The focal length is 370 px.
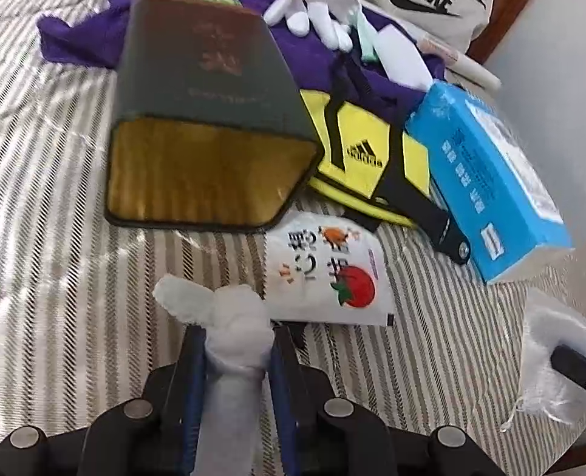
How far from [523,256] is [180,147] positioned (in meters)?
0.21

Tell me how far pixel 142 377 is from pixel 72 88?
6.74 inches

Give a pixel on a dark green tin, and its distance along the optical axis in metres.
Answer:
(206, 113), 0.116 metres

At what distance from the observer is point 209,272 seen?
157 millimetres

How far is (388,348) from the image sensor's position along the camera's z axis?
178 millimetres

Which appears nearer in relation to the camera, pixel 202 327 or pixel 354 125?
pixel 202 327

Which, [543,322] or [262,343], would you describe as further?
[543,322]

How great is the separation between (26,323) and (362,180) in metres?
0.19

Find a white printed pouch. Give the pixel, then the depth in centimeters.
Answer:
(327, 277), 17.0 centimeters

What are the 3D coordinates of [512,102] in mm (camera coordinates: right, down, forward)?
(487, -287, 671)

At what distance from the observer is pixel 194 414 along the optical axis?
0.08 metres

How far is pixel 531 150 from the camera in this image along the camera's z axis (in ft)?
2.11

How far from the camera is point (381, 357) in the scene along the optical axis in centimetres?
17.3

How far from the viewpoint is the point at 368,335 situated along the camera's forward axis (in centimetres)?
17.6

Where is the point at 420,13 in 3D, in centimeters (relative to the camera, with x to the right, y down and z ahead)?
(20.5, -33.4, 46.7)

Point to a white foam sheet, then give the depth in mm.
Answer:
(224, 428), 103 mm

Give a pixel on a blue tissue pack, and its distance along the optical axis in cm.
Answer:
(491, 180), 23.2 cm

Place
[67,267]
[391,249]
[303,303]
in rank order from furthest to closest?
1. [391,249]
2. [303,303]
3. [67,267]

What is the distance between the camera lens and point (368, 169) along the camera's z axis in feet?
0.73

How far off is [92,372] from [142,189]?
7.2 cm

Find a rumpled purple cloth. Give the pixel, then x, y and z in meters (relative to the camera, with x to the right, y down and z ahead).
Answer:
[78,34], at (-0.122, -0.123, 0.170)

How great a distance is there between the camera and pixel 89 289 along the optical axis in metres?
0.13
